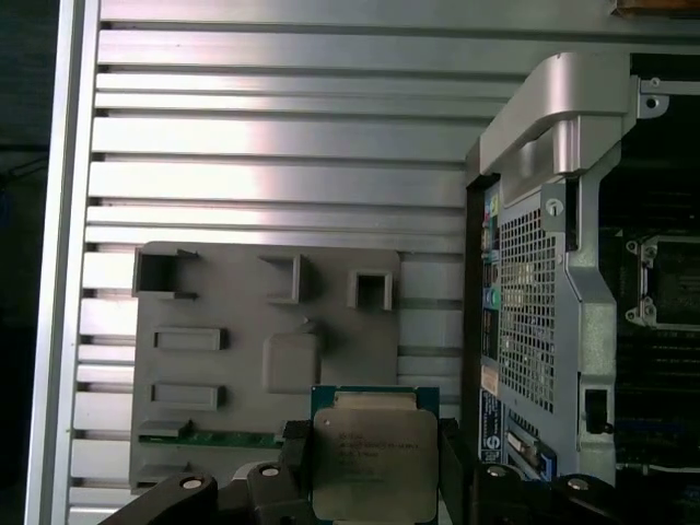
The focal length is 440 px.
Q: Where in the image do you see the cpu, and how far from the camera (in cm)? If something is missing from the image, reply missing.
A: (372, 465), 14.7cm
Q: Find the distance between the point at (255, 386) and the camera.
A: ~35.9cm
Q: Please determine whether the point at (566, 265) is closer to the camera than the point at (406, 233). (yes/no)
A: yes
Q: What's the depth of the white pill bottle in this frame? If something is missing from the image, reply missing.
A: missing
